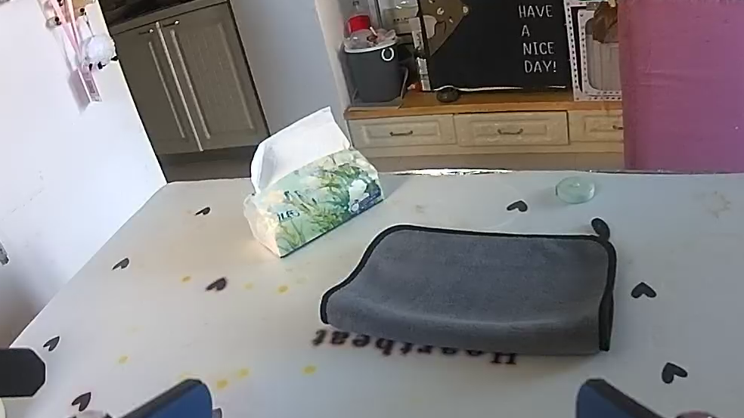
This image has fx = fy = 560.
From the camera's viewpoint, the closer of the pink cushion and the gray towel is the gray towel.
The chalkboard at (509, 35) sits 210.1 centimetres from the camera.
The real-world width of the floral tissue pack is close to 17.5 centimetres.
